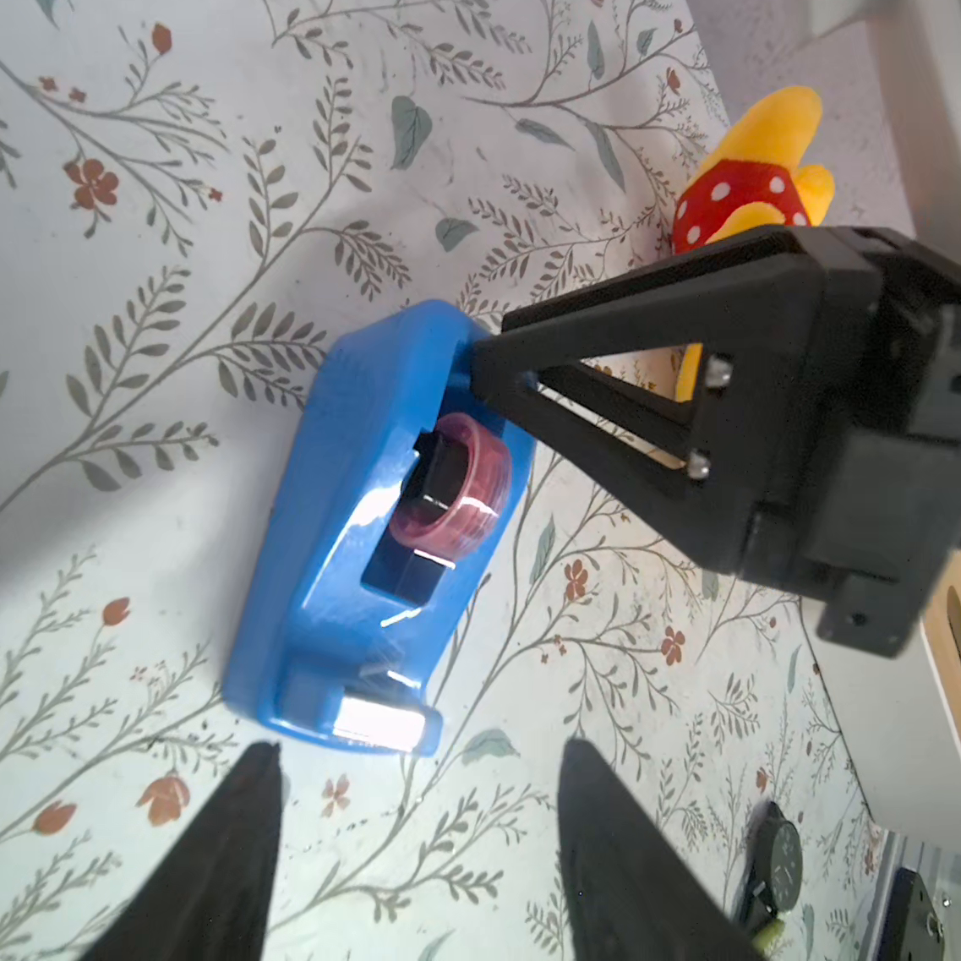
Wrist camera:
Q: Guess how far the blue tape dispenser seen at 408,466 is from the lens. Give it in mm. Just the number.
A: 147
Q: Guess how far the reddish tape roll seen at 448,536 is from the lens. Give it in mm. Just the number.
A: 148
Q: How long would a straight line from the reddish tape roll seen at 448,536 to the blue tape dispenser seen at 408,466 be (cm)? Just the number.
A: 2.0
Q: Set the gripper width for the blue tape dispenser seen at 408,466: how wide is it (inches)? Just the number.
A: 2.5
